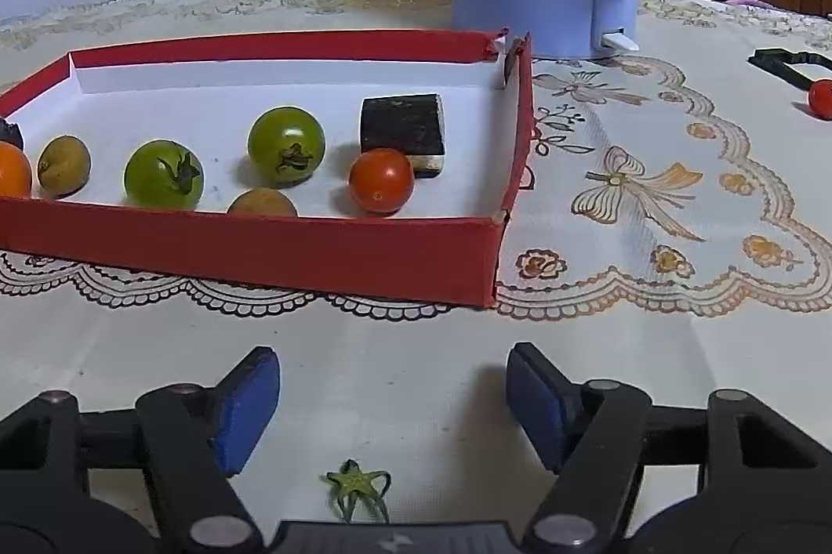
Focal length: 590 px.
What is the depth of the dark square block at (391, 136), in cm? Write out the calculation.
True size ≈ 3.5 cm
Endpoints: (360, 136), (444, 136)
Apparent size = 444 - 360 = 84 px
Depth = focal length × true size / apparent size = 590 × 3.5 / 84 = 24.6 cm
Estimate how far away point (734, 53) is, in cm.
42.2
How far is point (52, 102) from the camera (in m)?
0.362
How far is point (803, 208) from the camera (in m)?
0.230
